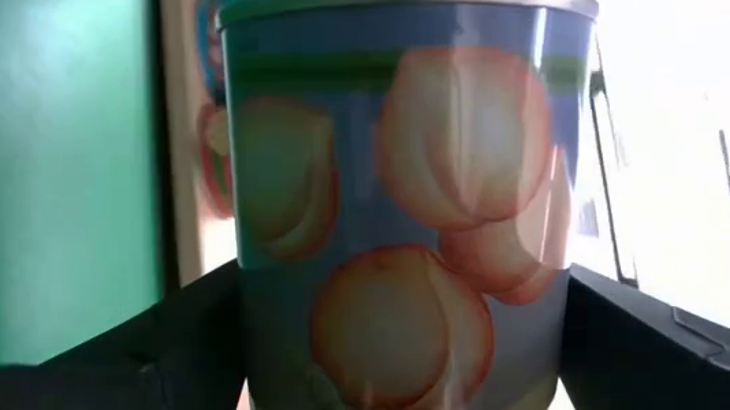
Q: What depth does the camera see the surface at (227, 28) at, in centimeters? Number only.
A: 7.0
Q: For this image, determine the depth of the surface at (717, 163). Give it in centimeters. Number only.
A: 167.7
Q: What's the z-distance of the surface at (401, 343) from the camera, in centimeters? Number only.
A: 6.9
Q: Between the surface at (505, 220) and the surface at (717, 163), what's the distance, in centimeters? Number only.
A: 208.8
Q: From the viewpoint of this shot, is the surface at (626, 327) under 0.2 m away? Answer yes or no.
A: yes
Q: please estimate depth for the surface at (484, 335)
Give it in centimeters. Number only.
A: 7.1
